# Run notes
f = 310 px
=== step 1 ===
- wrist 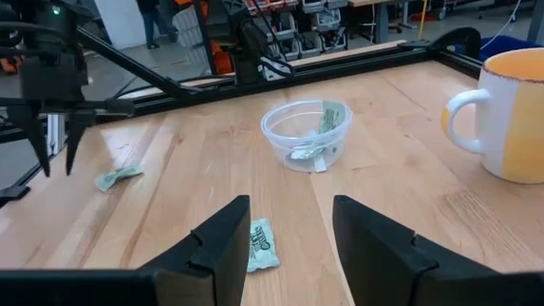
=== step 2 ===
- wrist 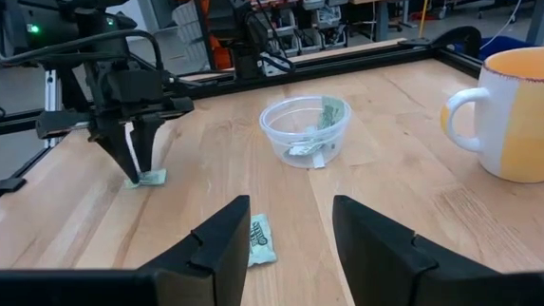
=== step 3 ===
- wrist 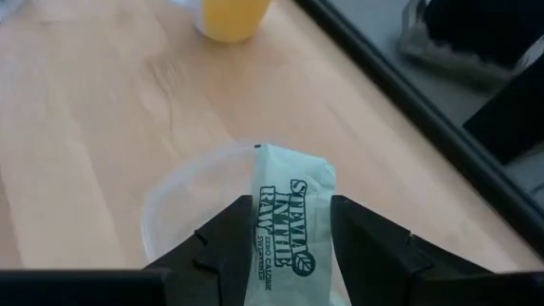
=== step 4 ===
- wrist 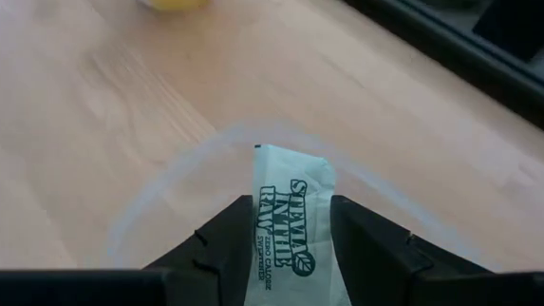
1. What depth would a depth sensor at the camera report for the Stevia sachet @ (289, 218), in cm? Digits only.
11.5
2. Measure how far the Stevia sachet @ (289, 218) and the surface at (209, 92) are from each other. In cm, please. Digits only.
11.3
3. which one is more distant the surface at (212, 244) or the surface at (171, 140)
surface at (171, 140)
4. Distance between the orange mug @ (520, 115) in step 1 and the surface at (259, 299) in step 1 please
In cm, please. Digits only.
25.2
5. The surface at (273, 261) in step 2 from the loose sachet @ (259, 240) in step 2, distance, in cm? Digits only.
2.4
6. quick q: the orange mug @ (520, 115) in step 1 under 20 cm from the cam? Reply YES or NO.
NO
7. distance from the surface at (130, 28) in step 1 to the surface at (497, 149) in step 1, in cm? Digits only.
551.9
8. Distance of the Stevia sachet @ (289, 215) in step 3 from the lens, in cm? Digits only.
11.4
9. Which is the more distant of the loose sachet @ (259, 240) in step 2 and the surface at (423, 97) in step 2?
surface at (423, 97) in step 2
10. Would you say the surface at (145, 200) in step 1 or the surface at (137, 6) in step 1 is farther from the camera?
surface at (137, 6) in step 1
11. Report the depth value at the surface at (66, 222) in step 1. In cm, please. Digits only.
35.4
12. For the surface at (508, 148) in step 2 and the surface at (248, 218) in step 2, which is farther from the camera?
surface at (508, 148) in step 2
